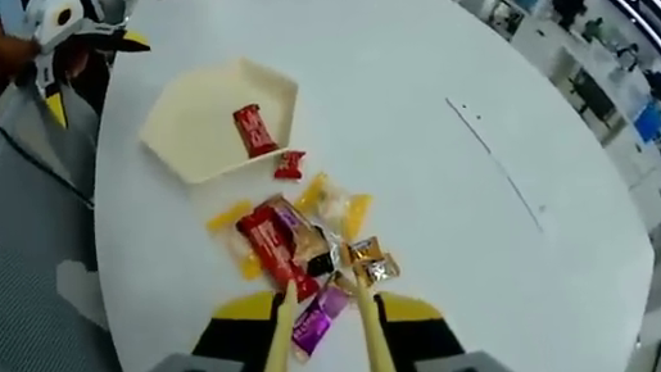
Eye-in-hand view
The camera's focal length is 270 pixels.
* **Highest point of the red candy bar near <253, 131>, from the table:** 2.0 cm
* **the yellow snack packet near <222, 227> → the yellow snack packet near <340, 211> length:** 12.2 cm
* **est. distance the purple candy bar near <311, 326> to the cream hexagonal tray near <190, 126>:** 28.6 cm
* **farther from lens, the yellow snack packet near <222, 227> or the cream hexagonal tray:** the cream hexagonal tray
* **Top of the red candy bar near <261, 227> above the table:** 3.0 cm
